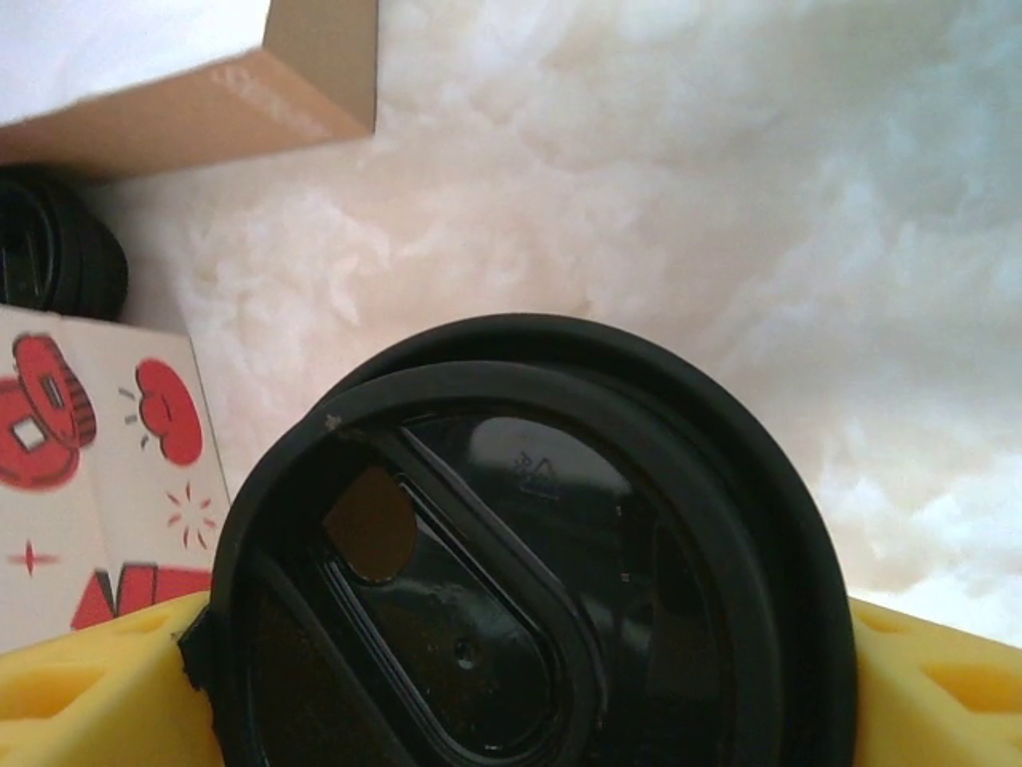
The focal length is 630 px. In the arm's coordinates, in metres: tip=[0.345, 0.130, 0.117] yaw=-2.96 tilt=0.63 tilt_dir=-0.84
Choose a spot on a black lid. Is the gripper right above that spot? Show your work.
Black lid: at (527, 547)
Going straight down, the gripper lands at: (515, 627)
Gap right in the picture ≈ 0.010 m
Gap up in the picture ≈ 0.015 m
Picture right, in the arm's axes = (cos(yaw), sin(yaw)) = (cos(-2.96), sin(-2.96)) = (-0.984, -0.181)
Picture up, in the arm's axes = (-sin(yaw), cos(yaw)) = (0.181, -0.984)
Move = gap right × picture right + gap up × picture up = 0.010 × (-0.984, -0.181) + 0.015 × (0.181, -0.984) = (-0.007, -0.017) m
Goal = tip + move = (0.345, 0.130) + (-0.007, -0.017) = (0.338, 0.113) m
Distance to move = √((-0.007)² + (-0.017)²) = 0.018 m
Lined up (within 0.02 m)? 0.018 < 0.02, so yes
